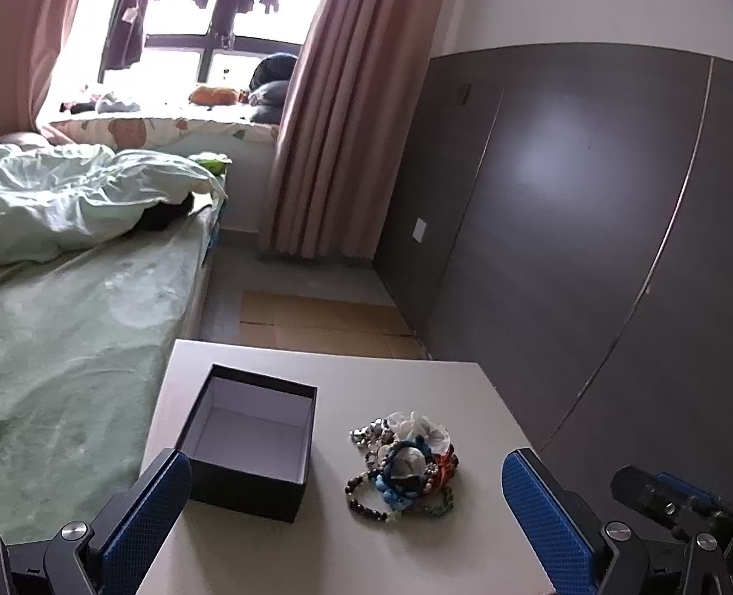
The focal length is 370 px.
### As seen in the photo, which lies farther from the camera: the spot at (x=380, y=400) or the spot at (x=120, y=420)?
spot at (x=380, y=400)

### Tell me the distance between the camera and the spot at (x=484, y=465). Measure in inches. Leave out the unit.
14.6

### What's the distance to the spot at (x=616, y=261) from the camera position (inches)? Leave out the unit.
26.0

### Under 43 inches from the camera, the spot at (x=414, y=78)? Reply YES or NO.
NO

### Give me the range from the camera to the spot at (x=526, y=369). Measure in inches. Leave out the unit.
34.8

### How far is the spot at (x=120, y=420) from the spot at (x=320, y=180) (inches)? Leave out the unit.
57.7

